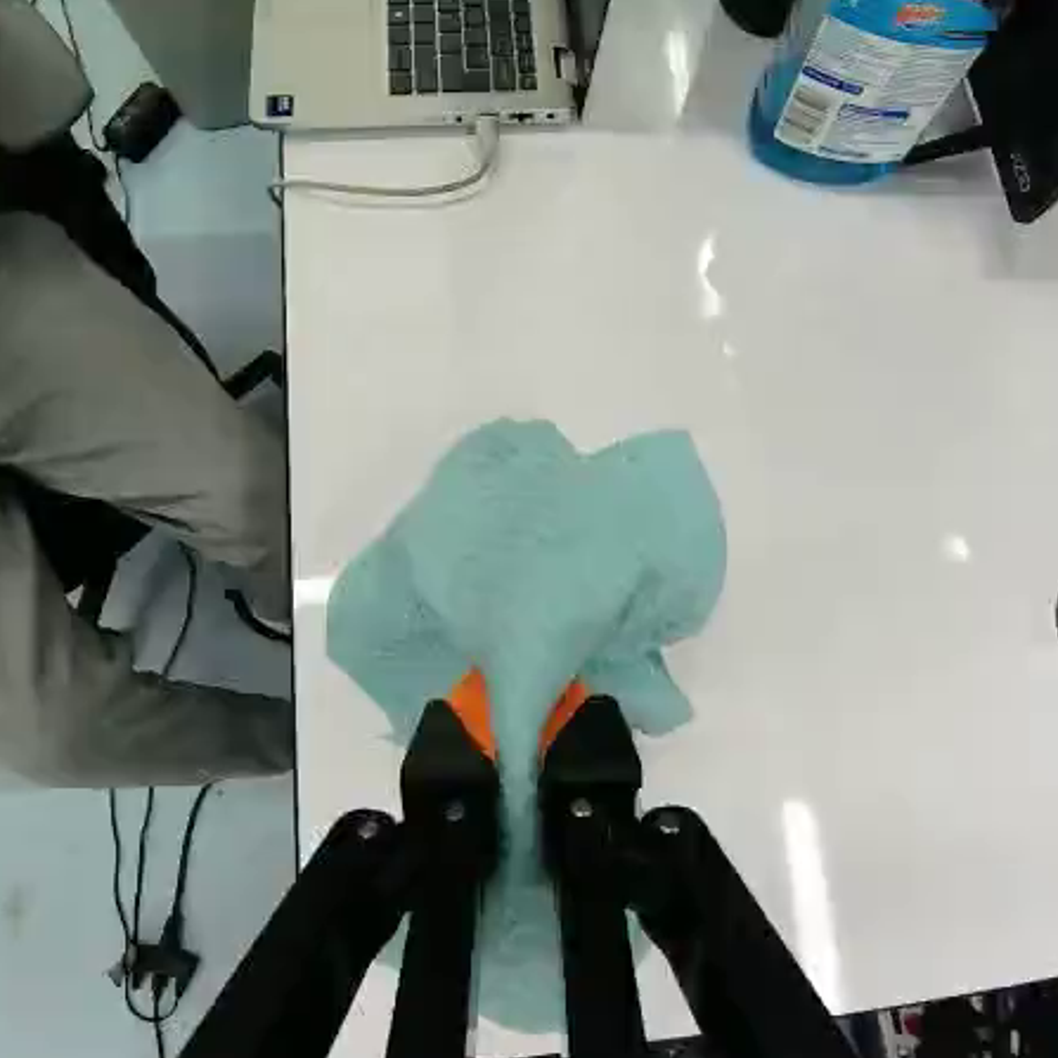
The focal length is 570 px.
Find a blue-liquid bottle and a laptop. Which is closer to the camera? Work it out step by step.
Blue-liquid bottle: at (860, 76), depth ≈ 31.7 cm
Laptop: at (344, 62), depth ≈ 38.2 cm
Comparison: 31.7 < 38.2
Closer to the camera: blue-liquid bottle
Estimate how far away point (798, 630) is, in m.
0.328
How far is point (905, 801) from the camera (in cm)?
31.1
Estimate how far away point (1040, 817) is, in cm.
31.0
